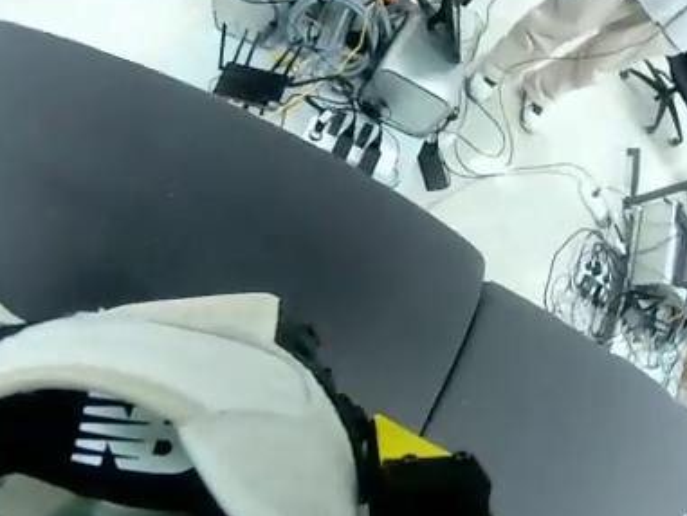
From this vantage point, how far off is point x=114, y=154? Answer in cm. 32.4 centimetres
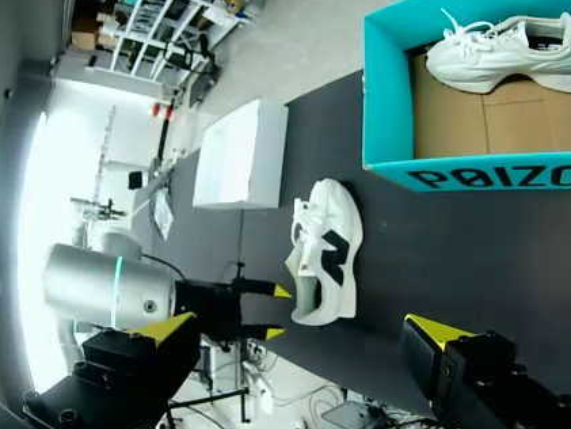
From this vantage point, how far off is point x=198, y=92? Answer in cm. 354.1 centimetres
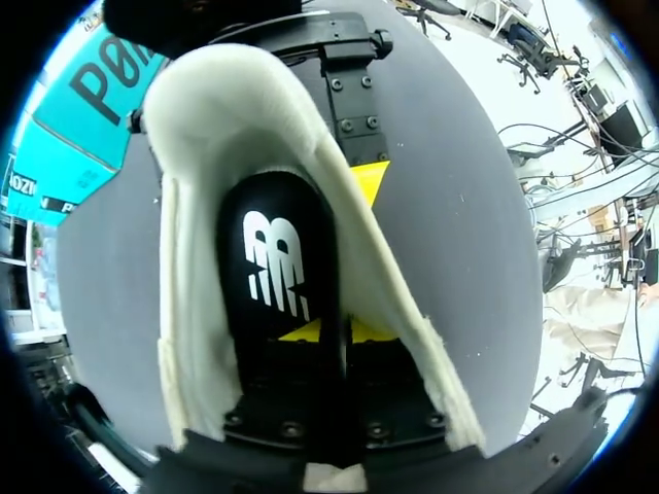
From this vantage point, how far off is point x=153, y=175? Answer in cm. 14.3 centimetres
